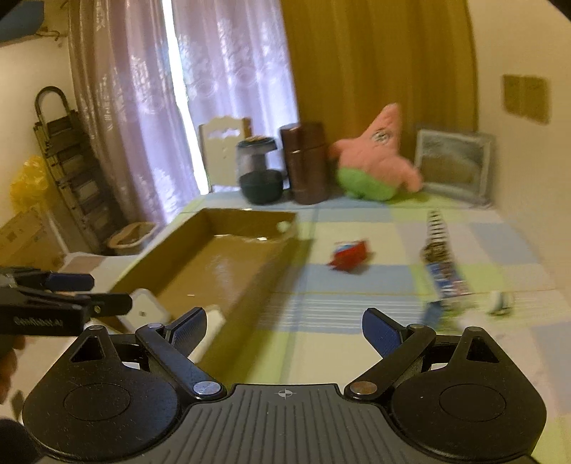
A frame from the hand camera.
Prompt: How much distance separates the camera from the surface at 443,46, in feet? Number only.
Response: 1.5

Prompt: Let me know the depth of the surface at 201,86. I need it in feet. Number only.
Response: 4.5

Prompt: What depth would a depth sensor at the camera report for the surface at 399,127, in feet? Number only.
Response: 1.8

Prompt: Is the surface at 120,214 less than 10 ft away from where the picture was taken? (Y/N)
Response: Y

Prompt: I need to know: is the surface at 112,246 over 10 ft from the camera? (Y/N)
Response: N

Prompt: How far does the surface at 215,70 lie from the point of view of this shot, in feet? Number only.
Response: 4.3

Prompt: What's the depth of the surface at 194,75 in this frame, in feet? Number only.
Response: 4.3

